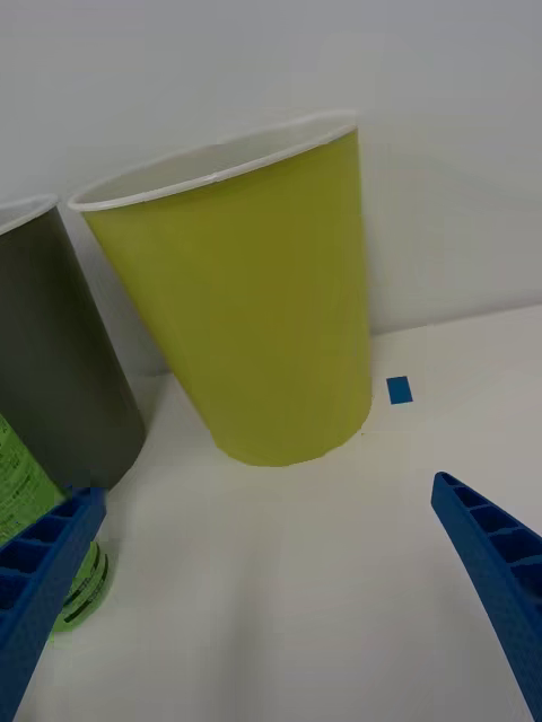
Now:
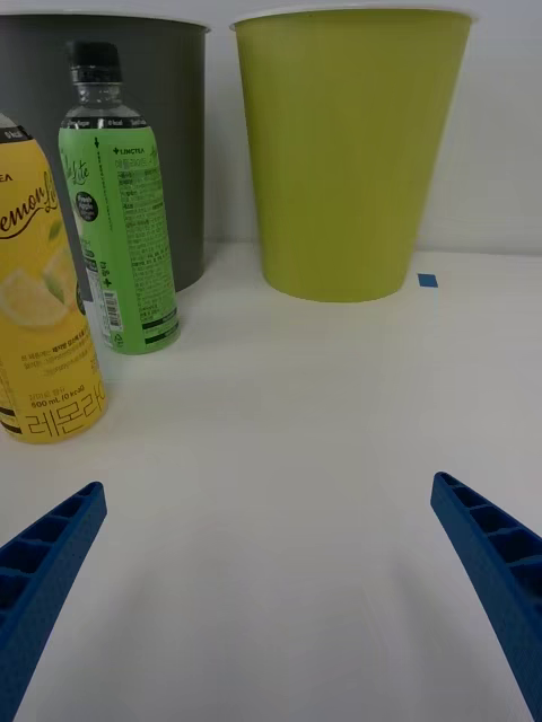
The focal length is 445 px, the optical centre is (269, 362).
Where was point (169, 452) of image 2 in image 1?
out of view
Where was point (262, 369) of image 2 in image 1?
[209, 634]
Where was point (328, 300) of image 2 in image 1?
[284, 464]
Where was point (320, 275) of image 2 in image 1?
[266, 444]
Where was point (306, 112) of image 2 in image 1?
[183, 297]
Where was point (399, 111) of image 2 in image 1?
[297, 267]
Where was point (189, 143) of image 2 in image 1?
[71, 338]
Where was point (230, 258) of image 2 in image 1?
[175, 404]
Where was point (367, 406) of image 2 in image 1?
[341, 698]
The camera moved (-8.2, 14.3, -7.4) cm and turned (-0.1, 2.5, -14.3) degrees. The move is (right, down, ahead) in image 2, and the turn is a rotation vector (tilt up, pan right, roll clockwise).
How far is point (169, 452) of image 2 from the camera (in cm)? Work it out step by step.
In image 1: out of view, so can't triangulate
Depth ≈ 26.0 cm
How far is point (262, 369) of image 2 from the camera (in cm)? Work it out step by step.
In image 1: (209, 634)
Lens distortion: small
Without the rotation = (209, 634) rotated by (0.1, -2.5, 14.3) degrees = (123, 610)
Parallax in y = 610 − 369 = 241 px
Pixels from centre = 610 − 362 = 248 px
Depth = (focal length × move down − pixels from centre × move ahead) ÷ parallax = (445 × 14.3 − 248 × (-7.4)) ÷ 241 = (6363.5 − (-1835.2)) ÷ 241 = 8198.7 ÷ 241 = 34.0 cm
